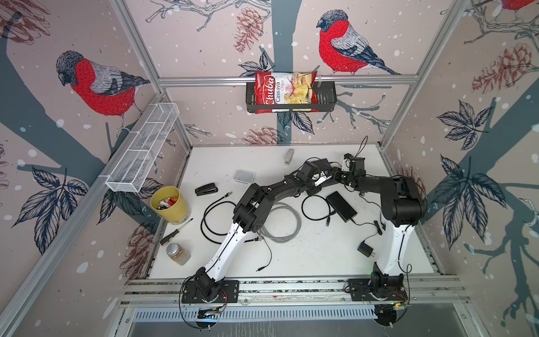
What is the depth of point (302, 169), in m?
0.857
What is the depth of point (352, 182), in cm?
83.1
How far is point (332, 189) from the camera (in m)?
1.049
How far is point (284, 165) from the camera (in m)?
1.138
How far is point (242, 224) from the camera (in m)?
0.646
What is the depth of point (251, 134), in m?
1.228
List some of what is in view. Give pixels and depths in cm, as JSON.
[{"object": "grey USB adapter", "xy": [289, 153], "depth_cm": 114.7}]
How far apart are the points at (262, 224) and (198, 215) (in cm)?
43.5
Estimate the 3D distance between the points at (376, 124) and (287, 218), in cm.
75.1
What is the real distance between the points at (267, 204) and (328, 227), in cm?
42.8
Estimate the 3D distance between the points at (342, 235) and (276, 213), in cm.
30.5
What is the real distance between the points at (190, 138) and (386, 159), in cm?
118.1
